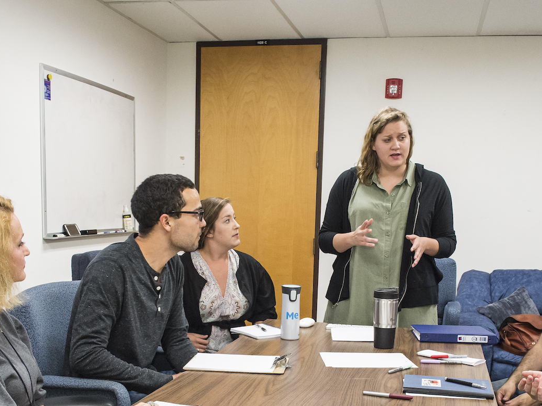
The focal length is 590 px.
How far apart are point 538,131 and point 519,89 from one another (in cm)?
34

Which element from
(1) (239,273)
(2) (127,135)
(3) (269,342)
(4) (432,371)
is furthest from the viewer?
(2) (127,135)

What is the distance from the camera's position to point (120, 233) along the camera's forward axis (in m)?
4.30

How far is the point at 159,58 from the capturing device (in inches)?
191

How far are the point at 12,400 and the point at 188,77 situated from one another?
391cm

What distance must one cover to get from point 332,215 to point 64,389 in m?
1.21

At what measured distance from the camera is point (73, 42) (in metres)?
3.73

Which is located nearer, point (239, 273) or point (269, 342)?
point (269, 342)

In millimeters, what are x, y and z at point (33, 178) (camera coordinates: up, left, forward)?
(140, 1342, 3374)

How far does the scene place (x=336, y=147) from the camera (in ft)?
15.4

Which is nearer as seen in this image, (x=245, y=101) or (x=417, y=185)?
(x=417, y=185)

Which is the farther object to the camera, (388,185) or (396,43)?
(396,43)

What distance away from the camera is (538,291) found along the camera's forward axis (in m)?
4.01

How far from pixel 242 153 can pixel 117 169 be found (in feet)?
3.49

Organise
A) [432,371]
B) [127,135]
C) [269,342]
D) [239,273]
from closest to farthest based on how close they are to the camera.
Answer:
[432,371] < [269,342] < [239,273] < [127,135]

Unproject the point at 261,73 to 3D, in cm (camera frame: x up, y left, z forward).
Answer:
(104, 8, 475)

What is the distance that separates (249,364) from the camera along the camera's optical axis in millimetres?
1674

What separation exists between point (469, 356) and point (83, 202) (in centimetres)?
277

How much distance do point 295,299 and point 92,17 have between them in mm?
2738

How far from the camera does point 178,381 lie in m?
1.53

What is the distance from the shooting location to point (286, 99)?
15.5 ft

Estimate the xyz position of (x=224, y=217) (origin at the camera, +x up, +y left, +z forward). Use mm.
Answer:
(-62, 200, 2583)

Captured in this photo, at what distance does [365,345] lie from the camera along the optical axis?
194 centimetres
